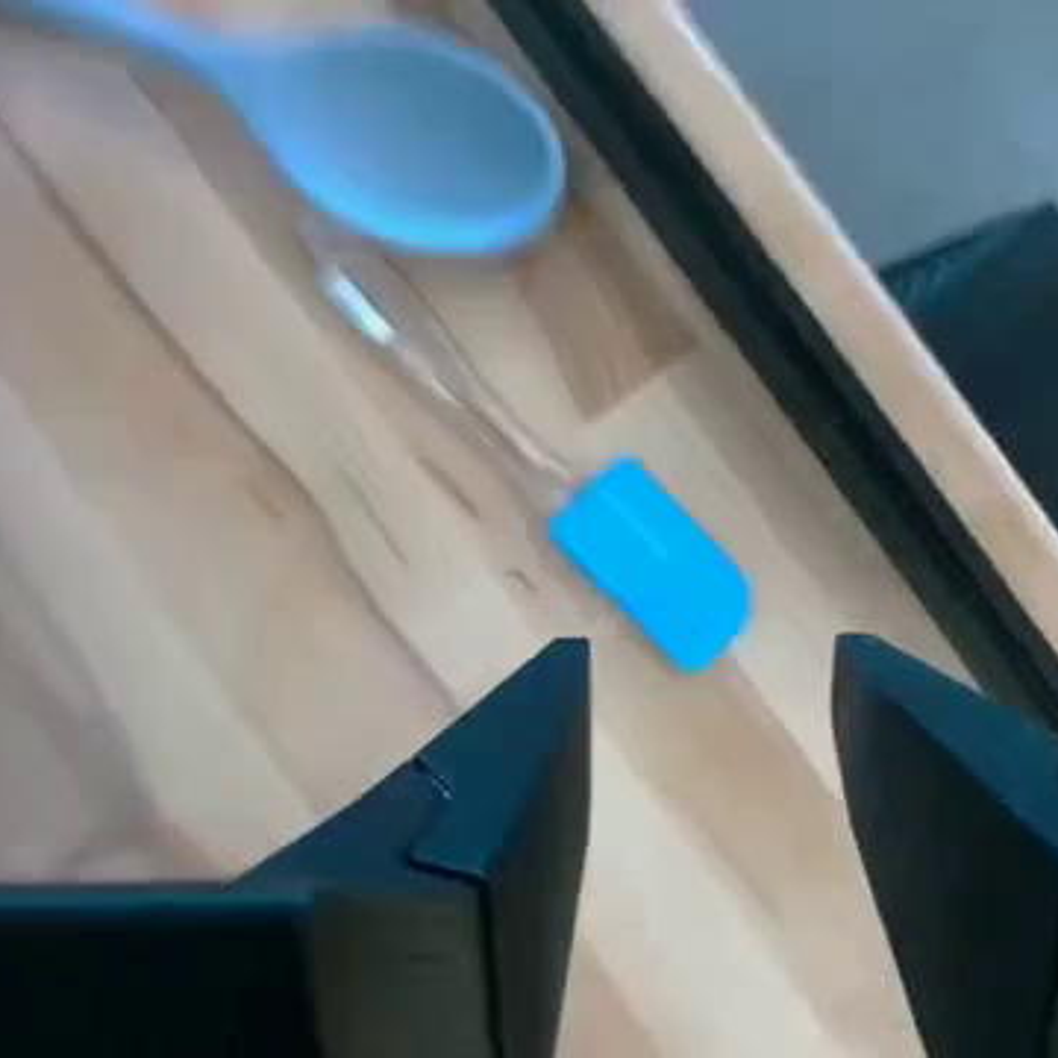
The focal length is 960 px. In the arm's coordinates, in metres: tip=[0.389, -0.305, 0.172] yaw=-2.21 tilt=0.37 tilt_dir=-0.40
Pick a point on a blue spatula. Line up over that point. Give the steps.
Blue spatula: at (656, 565)
Going straight down, the gripper lands at: (730, 589)
Offset right in the image ≈ -0.021 m
Offset up in the image ≈ 0.007 m
Image right, in the arm's axes = (cos(yaw), sin(yaw)) = (cos(-2.21), sin(-2.21)) = (-0.597, -0.803)
Image up, in the arm's axes = (-sin(yaw), cos(yaw)) = (0.803, -0.597)
Move = offset right × image right + offset up × image up = -0.021 × (-0.597, -0.803) + 0.007 × (0.803, -0.597) = (0.018, 0.013) m
New position = tip + move = (0.389, -0.305) + (0.018, 0.013) = (0.407, -0.292) m
Distance to move = √(0.018² + 0.013²) = 0.022 m
Lined up already (within 0.02 m)? 0.022 ≥ 0.02, so no
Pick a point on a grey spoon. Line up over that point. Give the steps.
Grey spoon: at (365, 124)
Going straight down, the gripper lands at: (730, 589)
Offset right in the image ≈ -0.099 m
Offset up in the image ≈ 0.127 m
Image right, in the arm's axes = (cos(yaw), sin(yaw)) = (cos(-2.21), sin(-2.21)) = (-0.597, -0.803)
Image up, in the arm's axes = (-sin(yaw), cos(yaw)) = (0.803, -0.597)
Move = offset right × image right + offset up × image up = -0.099 × (-0.597, -0.803) + 0.127 × (0.803, -0.597) = (0.161, 0.004) m
New position = tip + move = (0.389, -0.305) + (0.161, 0.004) = (0.550, -0.301) m
Distance to move = √(0.161² + 0.004²) = 0.161 m
Lined up already (within 0.02 m)? 0.161 ≥ 0.02, so no
